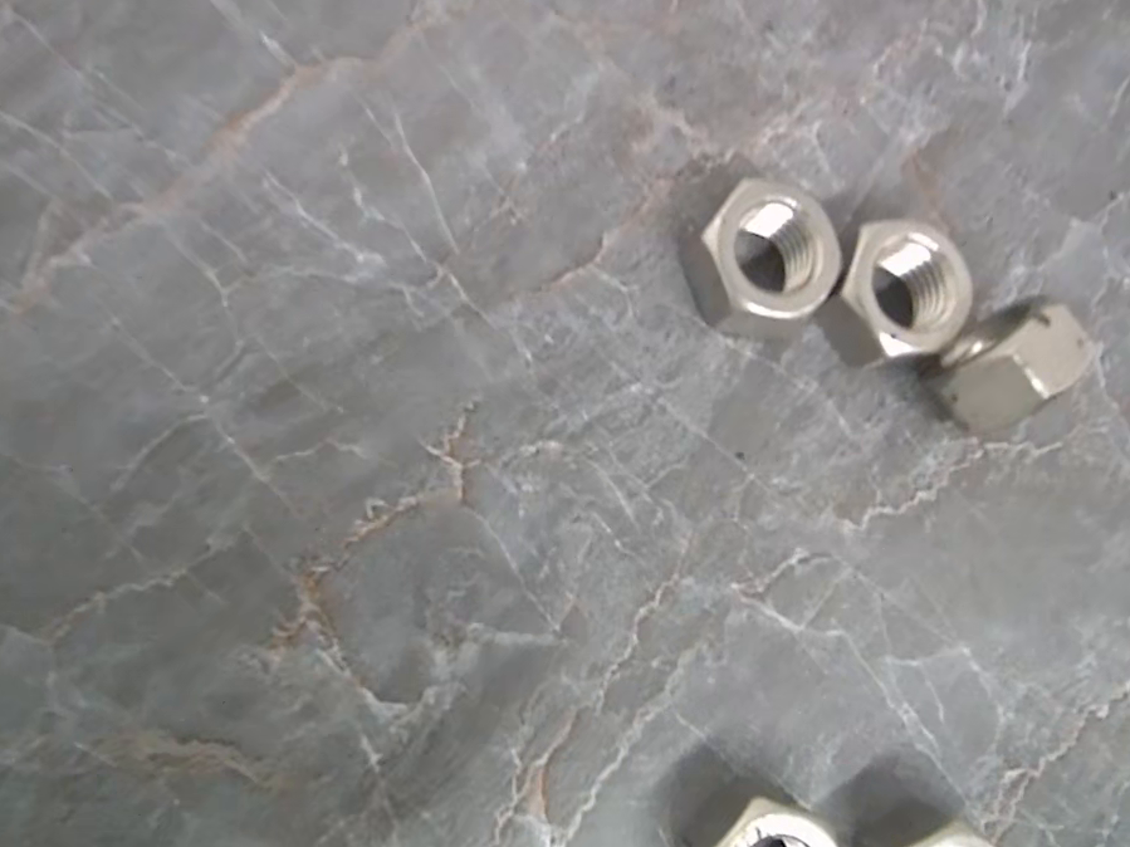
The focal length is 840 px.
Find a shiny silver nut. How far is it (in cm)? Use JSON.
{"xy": [759, 267], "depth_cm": 15.6}
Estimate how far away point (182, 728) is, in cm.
12.8
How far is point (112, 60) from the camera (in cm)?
14.1
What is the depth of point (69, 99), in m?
0.14
